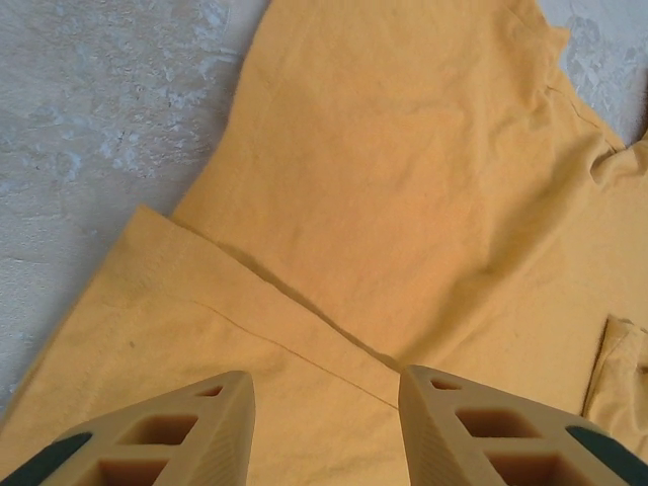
**What do the fingertips have to move, sideways, up/down and forward/back, to reach the cloth located at column 405, row 182 (meters)? Reply in plain English.**
The fingertips need to go 0.048 meters to the right, 0.000 meters up and 0.156 meters forward.

